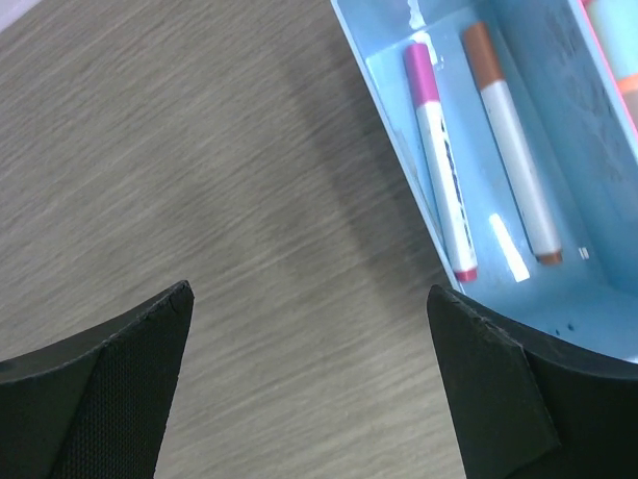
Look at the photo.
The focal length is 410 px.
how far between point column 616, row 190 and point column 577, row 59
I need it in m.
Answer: 0.053 metres
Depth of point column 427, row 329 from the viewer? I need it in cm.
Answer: 22.3 centimetres
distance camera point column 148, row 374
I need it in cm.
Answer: 11.1 centimetres
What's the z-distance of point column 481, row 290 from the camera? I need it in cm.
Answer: 21.4 centimetres
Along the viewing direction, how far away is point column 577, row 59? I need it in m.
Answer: 0.148 metres
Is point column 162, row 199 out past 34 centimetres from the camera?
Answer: no
